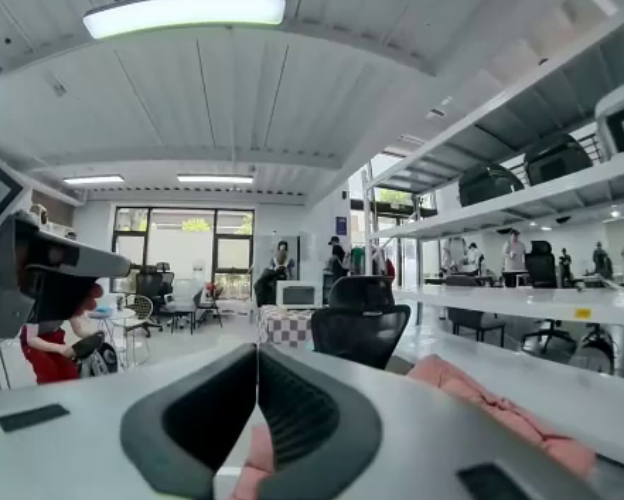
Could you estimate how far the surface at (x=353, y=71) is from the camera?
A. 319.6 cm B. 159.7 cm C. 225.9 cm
B
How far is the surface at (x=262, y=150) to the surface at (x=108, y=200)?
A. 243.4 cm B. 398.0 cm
B
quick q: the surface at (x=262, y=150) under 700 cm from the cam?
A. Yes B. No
A
